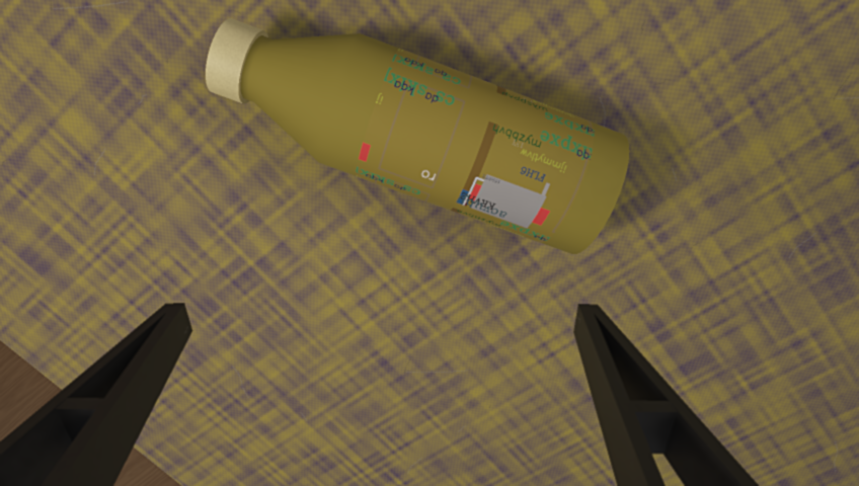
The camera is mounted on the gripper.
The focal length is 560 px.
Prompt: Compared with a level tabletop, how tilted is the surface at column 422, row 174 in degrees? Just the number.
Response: 22

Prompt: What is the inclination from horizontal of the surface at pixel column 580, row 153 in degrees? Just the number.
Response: 41

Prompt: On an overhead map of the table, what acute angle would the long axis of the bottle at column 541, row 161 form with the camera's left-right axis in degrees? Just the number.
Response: 20

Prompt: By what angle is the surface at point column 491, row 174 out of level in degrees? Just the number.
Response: 0

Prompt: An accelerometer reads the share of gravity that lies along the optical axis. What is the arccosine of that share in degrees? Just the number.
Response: 24

